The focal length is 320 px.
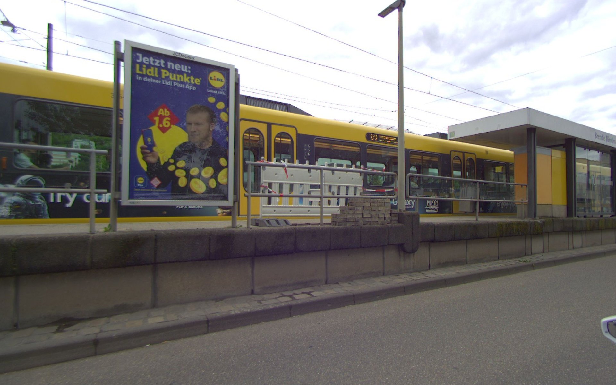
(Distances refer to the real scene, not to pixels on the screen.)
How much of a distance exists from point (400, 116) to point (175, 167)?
409 cm

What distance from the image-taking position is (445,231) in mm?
6292

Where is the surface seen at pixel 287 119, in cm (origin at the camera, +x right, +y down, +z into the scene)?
(-55, -171, 747)

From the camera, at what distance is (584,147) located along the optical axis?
10.5 meters

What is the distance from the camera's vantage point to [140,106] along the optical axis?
375 centimetres

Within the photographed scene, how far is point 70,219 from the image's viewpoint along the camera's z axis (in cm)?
458

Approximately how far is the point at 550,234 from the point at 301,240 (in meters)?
7.98

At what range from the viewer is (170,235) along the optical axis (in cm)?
367

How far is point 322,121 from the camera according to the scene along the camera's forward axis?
26.3 ft

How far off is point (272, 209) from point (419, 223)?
2710 millimetres

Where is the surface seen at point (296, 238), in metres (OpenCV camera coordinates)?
(-0.20, 0.60, 4.54)

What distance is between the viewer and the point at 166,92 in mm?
3906

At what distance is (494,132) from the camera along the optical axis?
9379mm

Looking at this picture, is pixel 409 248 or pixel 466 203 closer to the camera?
pixel 409 248

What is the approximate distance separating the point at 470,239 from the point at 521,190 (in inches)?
121

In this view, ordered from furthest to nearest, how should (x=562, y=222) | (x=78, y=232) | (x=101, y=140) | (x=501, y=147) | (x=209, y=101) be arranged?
(x=501, y=147) → (x=562, y=222) → (x=209, y=101) → (x=101, y=140) → (x=78, y=232)

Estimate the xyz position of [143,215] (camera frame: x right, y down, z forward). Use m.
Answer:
(-3.07, 0.36, 5.83)

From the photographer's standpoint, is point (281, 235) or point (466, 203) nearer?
point (281, 235)

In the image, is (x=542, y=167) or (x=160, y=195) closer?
(x=160, y=195)

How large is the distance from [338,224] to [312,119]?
3.68m

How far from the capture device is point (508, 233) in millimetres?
7658

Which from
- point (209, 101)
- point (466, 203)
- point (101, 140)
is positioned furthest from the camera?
point (466, 203)

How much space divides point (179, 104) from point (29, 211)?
10.8 ft
